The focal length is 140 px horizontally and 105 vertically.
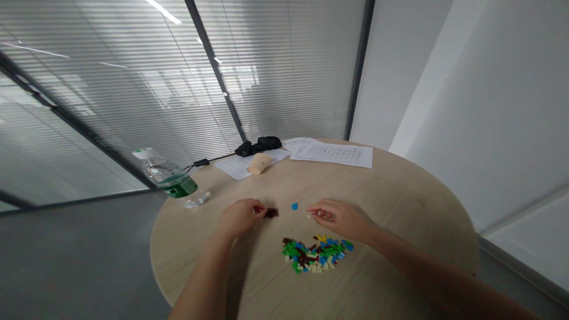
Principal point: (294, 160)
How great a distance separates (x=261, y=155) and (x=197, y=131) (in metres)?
3.21

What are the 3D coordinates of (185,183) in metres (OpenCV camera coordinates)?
(-0.267, 0.074, 0.347)

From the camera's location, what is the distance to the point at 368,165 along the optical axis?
52.9cm

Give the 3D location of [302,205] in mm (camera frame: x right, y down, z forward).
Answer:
(20, 160, 380)

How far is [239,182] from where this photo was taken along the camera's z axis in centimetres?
48.7

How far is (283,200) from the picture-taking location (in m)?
0.40

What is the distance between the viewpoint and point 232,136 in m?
3.27

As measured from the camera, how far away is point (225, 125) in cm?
347.7

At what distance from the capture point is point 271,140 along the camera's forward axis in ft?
2.25

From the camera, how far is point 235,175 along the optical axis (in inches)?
20.60

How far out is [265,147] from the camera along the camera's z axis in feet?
2.23

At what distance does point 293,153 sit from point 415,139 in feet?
3.05

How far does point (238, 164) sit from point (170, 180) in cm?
27.3

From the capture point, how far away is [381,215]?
0.34m

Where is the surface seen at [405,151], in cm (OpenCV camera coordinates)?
(81.8, -8.9, 104.4)

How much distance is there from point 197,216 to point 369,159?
2.049ft

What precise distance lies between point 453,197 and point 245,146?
0.72 m

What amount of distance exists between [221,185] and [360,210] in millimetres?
436
